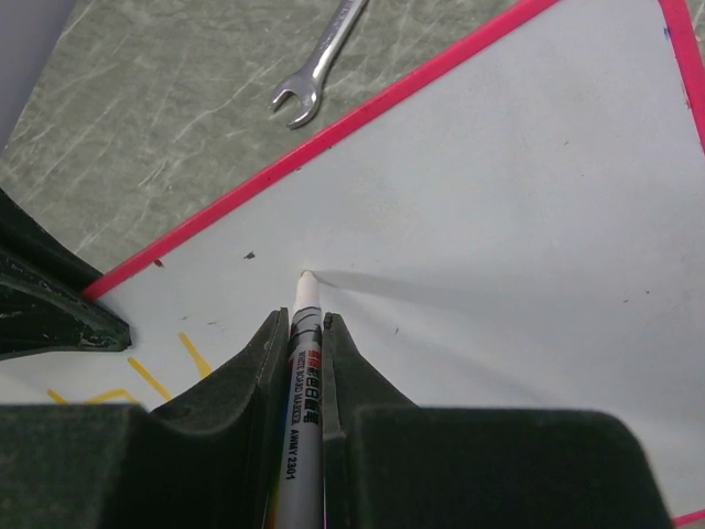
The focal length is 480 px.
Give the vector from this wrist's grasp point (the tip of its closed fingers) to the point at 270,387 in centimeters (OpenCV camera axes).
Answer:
(-0.1, 0.5, -6.0)

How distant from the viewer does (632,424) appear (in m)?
0.234

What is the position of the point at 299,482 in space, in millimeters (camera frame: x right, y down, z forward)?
(-9, 37, 81)

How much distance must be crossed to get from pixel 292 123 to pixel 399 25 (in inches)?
4.50

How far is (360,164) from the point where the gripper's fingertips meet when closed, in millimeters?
59

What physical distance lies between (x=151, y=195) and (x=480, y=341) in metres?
0.355

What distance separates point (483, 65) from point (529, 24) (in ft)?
0.056

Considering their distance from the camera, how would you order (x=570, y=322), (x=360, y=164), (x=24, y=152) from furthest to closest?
(x=24, y=152)
(x=570, y=322)
(x=360, y=164)

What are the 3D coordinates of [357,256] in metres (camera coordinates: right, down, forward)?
(0.002, -0.003, 0.186)

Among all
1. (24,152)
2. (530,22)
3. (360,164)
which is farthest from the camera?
(24,152)

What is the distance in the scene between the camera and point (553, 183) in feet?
0.562

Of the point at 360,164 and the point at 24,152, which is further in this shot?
the point at 24,152

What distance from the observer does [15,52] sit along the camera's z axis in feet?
1.691

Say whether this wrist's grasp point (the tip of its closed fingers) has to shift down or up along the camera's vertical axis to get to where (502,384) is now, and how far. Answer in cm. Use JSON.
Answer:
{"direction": "down", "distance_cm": 3.6}

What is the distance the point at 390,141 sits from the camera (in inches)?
6.48

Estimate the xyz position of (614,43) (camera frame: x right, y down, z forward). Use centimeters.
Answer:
(8.0, -6.8, 14.9)

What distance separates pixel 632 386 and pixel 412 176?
0.472 feet

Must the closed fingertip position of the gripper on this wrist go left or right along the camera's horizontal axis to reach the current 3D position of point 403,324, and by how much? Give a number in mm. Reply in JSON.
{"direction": "right", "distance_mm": 35}

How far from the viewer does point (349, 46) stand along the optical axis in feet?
1.283

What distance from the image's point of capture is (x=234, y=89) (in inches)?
16.74

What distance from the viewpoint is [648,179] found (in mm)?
171

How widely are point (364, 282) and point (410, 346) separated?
37mm

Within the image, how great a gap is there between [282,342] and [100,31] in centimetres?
53.1

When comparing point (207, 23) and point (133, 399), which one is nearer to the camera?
point (133, 399)

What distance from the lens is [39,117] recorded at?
0.513 meters

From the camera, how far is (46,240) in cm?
18.1

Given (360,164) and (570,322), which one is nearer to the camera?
(360,164)
